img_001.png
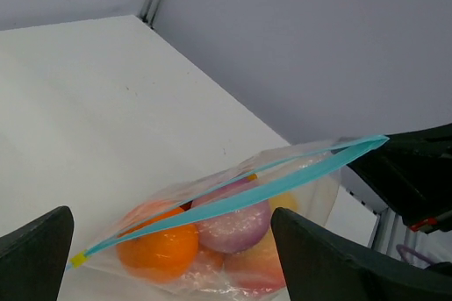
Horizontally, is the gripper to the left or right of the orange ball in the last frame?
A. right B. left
A
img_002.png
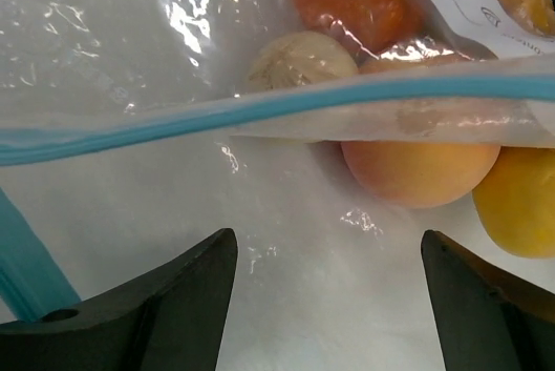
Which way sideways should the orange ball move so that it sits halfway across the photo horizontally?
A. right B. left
B
